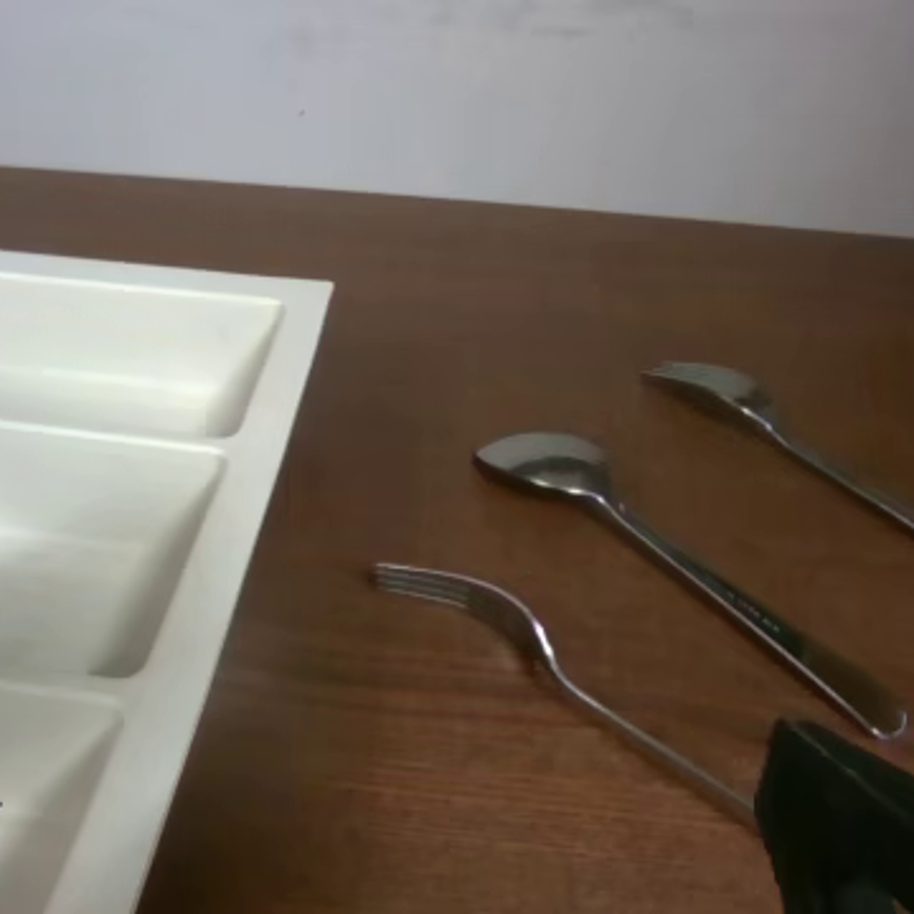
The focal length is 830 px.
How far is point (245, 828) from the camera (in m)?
0.239
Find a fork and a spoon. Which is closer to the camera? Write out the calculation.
Fork: at (709, 384), depth: about 40.3 cm
Spoon: at (547, 460), depth: about 35.5 cm
Depths: 35.5 < 40.3
Closer: spoon
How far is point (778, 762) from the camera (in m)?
0.091
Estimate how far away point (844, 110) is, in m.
0.530
